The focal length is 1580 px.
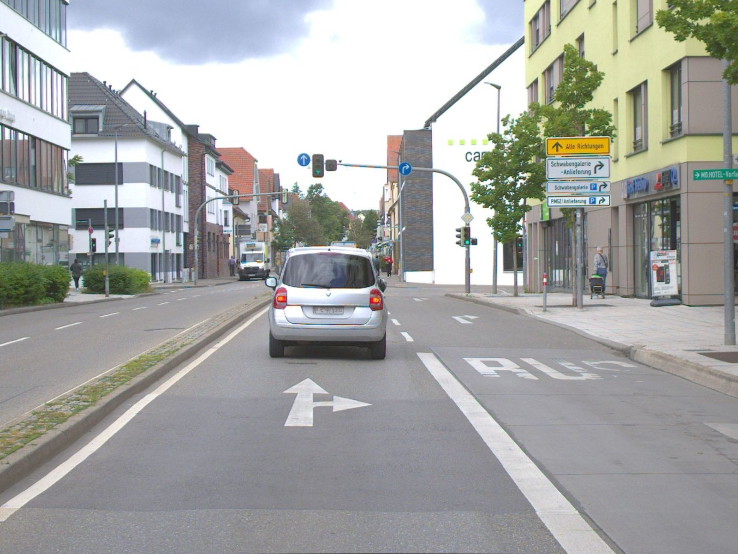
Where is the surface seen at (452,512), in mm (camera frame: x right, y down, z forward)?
(497, 1383, 9371)

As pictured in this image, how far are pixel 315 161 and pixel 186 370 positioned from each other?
50.2 meters

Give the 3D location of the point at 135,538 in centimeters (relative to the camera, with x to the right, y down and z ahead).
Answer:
(-125, 140, 850)

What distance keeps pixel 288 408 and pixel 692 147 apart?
2640 cm

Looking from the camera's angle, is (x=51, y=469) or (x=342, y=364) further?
(x=342, y=364)

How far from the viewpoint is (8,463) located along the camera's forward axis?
1020cm

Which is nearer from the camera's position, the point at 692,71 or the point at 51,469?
the point at 51,469

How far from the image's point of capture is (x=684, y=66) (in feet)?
133

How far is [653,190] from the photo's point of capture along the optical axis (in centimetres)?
4420

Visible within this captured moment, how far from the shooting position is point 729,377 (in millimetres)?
17859

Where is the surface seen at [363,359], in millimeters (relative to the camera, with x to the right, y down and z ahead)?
(-74, 1154, 22141)

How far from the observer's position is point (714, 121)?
38.7 m

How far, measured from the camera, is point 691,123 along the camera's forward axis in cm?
4122

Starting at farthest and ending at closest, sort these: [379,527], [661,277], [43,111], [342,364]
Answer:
[43,111]
[661,277]
[342,364]
[379,527]

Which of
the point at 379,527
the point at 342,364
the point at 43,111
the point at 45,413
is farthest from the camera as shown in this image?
the point at 43,111

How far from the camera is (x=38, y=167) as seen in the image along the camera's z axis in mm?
68917

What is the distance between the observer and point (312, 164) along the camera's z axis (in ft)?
226

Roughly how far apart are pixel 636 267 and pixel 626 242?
2.08 meters

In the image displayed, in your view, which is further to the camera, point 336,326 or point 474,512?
point 336,326

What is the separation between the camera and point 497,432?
1347 cm

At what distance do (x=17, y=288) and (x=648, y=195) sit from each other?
18.2m

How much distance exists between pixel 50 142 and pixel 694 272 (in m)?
38.1

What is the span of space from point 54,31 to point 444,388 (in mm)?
58183
